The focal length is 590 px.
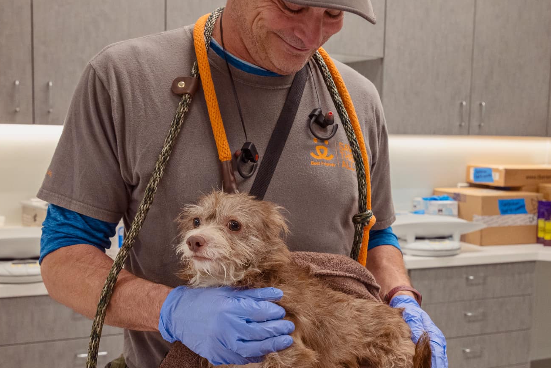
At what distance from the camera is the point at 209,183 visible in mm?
1281

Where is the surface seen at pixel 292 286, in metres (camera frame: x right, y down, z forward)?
(0.03, 0.20, 1.15)

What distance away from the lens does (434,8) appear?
382 cm

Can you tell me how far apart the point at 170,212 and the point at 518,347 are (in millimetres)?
3187

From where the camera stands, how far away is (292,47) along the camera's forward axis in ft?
4.30

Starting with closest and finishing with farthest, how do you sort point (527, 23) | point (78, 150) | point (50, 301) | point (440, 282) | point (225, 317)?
point (225, 317)
point (78, 150)
point (50, 301)
point (440, 282)
point (527, 23)

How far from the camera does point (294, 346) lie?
110cm

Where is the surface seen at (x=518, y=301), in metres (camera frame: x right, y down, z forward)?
(1.52, 0.74, 3.70)

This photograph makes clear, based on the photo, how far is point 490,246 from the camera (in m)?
3.85

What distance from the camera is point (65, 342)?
278 centimetres

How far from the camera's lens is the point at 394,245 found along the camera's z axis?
1636 mm

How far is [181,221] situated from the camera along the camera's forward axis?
1194 millimetres

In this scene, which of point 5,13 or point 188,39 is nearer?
point 188,39

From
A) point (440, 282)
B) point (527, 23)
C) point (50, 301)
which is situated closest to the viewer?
point (50, 301)

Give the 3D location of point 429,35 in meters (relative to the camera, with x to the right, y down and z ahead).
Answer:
(1.00, -0.96, 3.83)

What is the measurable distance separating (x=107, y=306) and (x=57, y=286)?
18 centimetres

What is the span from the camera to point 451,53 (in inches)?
154

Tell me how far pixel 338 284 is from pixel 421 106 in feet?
9.23

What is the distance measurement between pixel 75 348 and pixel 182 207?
1.86m

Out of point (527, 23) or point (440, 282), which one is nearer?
point (440, 282)

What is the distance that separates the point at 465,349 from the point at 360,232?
100 inches

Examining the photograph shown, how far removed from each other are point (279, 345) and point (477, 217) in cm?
305

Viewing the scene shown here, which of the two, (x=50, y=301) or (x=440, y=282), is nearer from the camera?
(x=50, y=301)
